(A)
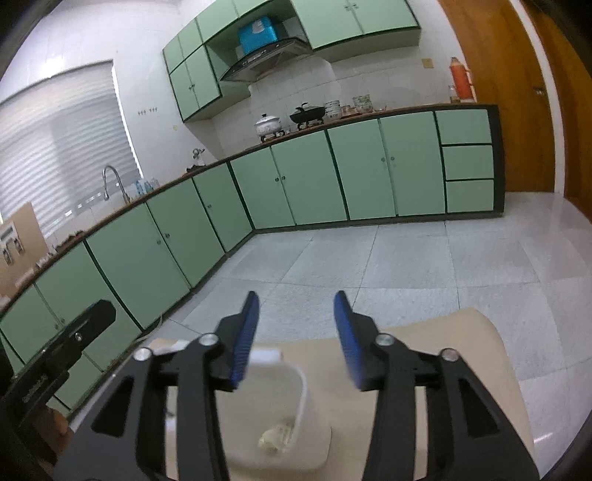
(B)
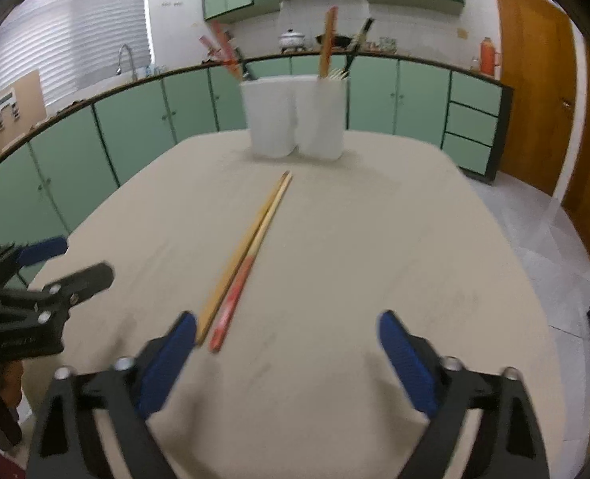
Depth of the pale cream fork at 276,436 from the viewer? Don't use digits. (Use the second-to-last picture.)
sixteen centimetres

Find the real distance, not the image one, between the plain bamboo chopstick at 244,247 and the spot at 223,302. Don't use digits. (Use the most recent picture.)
five centimetres

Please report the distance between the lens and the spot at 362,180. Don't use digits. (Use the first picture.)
one hundred forty-seven centimetres

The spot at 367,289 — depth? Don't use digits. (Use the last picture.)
seventeen centimetres

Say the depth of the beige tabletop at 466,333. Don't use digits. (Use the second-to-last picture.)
twenty centimetres

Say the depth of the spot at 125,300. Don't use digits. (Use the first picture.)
one hundred seven centimetres

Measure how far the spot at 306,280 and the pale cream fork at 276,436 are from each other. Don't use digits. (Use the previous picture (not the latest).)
one hundred thirteen centimetres

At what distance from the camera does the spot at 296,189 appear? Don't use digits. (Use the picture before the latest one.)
one hundred seventy-four centimetres

